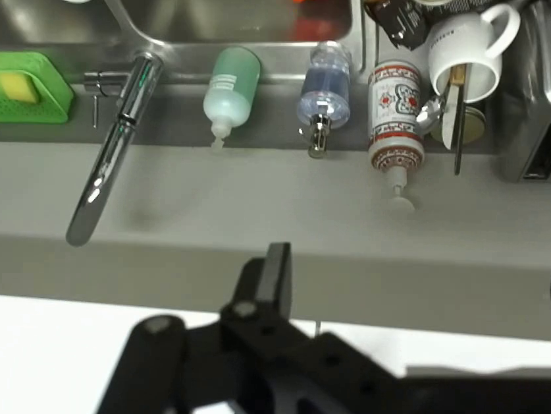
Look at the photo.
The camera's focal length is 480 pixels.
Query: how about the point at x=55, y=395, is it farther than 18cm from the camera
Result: Yes
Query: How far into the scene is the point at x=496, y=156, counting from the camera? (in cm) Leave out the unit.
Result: 79.6
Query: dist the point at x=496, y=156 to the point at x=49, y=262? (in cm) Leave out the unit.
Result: 80.2
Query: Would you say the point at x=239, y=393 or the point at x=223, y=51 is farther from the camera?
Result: point at x=223, y=51
